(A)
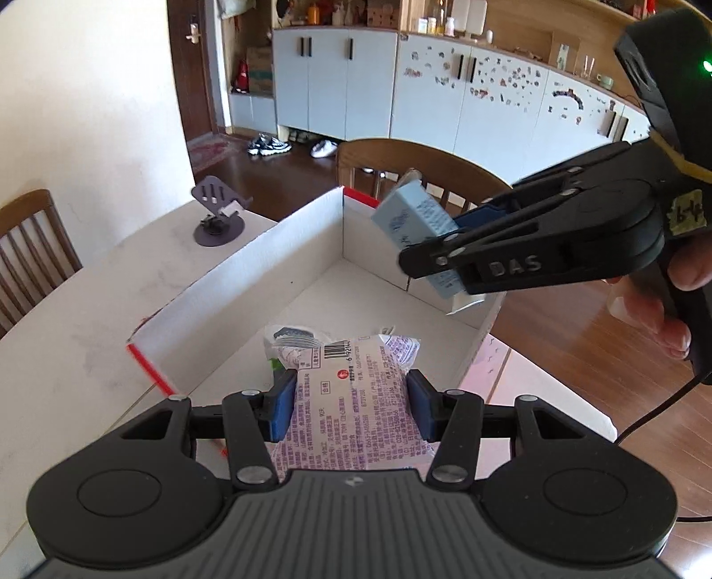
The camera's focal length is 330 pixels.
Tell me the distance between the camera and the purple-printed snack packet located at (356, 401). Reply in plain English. It's about 13 centimeters away.
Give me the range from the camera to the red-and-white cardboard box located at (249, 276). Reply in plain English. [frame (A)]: Approximately 30 centimeters.
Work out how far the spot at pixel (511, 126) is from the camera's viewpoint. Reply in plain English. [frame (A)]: Somewhere near 140 centimeters.
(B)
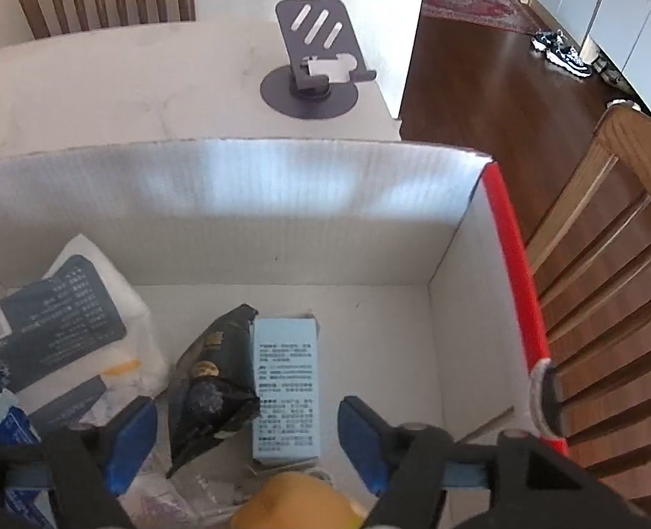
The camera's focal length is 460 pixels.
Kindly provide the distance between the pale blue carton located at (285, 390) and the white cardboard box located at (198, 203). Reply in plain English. My estimate is 9 centimeters.
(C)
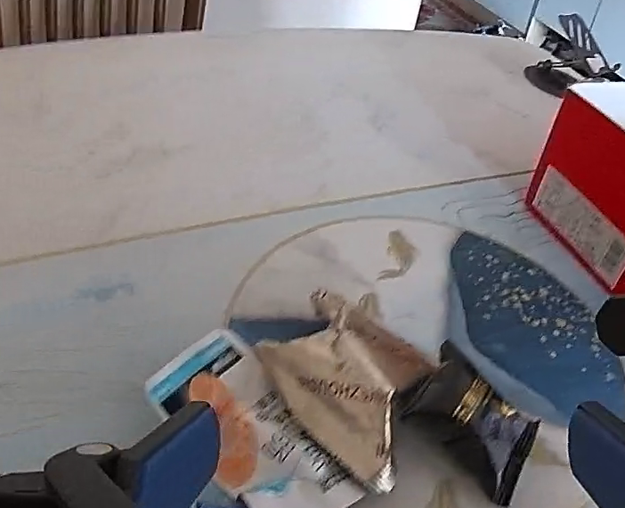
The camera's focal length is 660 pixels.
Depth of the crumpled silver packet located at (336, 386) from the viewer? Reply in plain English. It's roughly 30 centimeters from the lens.
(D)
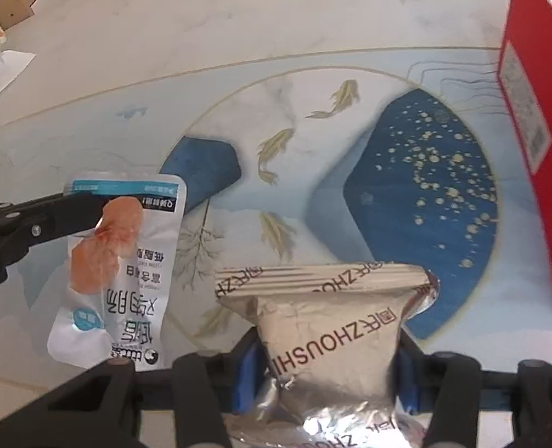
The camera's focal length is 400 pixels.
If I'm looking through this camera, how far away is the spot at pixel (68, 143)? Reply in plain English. Looks like 35 centimeters.
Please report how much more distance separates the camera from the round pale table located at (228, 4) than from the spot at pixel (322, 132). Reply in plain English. The gap is 12 centimeters.
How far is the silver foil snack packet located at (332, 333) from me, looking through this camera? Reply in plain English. 12 centimeters from the camera.
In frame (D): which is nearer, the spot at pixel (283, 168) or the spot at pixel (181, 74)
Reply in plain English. The spot at pixel (283, 168) is closer to the camera.
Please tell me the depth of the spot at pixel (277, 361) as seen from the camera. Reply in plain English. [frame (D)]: It's 11 centimeters away.
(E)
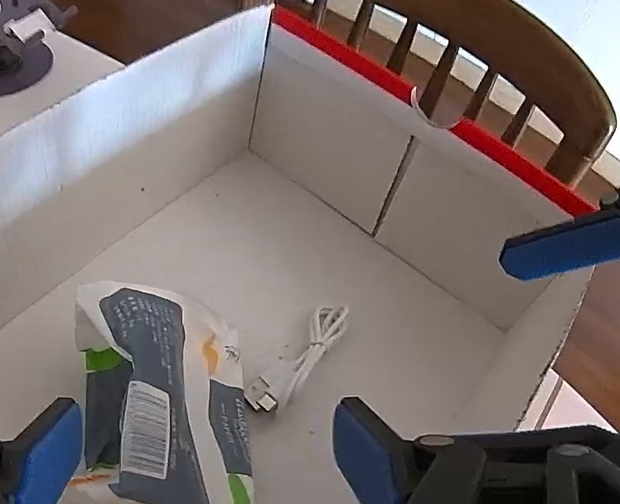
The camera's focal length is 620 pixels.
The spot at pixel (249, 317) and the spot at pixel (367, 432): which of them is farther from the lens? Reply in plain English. The spot at pixel (249, 317), it's more distant.
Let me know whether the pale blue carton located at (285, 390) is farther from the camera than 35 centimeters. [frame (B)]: Nope.
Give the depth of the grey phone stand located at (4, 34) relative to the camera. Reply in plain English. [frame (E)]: Looks like 35 centimeters.
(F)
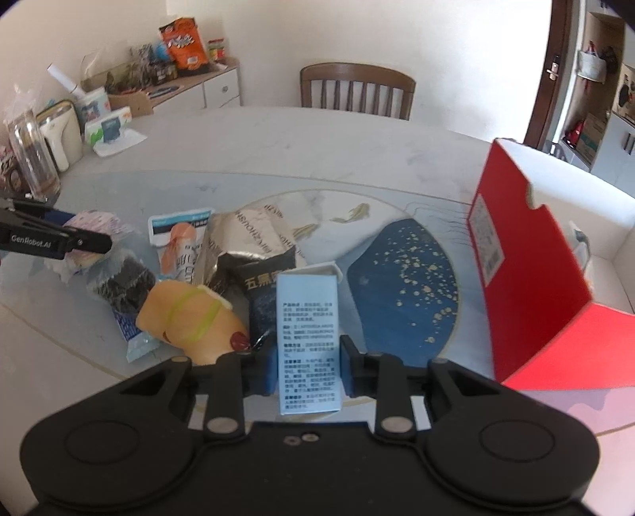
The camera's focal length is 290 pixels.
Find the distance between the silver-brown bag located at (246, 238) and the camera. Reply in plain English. Roughly 21 centimeters.
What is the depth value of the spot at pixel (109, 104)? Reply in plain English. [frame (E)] About 25 centimeters.
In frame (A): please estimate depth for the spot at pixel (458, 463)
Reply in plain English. That's 6 centimeters.
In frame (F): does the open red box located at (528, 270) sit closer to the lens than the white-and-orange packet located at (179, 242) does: Yep.
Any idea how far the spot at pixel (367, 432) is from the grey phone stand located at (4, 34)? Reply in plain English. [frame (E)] They're about 36 centimeters apart.
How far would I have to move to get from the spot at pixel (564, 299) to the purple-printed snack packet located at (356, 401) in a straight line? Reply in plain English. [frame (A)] ~170 centimeters
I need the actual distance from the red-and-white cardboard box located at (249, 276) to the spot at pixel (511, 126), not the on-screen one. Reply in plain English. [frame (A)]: Approximately 166 centimeters.
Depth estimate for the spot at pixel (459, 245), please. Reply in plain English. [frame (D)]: Its depth is about 22 centimeters.
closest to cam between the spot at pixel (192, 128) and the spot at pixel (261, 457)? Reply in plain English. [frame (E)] That would be the spot at pixel (261, 457).
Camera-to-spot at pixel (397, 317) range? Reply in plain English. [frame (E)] About 33 centimeters.
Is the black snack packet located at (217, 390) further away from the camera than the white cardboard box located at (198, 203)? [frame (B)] Nope.
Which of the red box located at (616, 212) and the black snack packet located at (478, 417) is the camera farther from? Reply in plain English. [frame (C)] It's the red box.
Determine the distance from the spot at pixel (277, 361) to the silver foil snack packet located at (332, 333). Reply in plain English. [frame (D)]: 2 centimeters
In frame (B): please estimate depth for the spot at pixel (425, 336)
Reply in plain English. Estimated at 25 centimeters.
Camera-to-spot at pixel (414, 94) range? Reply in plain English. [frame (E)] Roughly 29 centimeters.
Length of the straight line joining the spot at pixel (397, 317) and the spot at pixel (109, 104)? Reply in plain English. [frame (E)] approx 19 centimeters
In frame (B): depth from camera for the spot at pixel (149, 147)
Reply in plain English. 17 centimeters.
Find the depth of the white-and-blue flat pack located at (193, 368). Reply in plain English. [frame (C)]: The camera is 32 centimeters from the white-and-blue flat pack located at (193, 368).
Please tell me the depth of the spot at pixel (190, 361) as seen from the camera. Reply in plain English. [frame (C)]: I'd say 32 centimeters.
